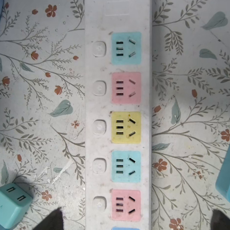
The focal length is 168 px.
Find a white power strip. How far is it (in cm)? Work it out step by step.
Position in the image: (119, 17)
Endpoints: (85, 130), (151, 131)
Size in pixels = √((151 - 85)² + (131 - 130)²) = 66 px
Real size ≈ 7.6 cm
Depth = focal length × real size / size in pixels = 168 × 7.6 / 66 = 19.3 cm
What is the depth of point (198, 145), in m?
0.215
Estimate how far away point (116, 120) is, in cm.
19.3
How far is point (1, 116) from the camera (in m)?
0.237
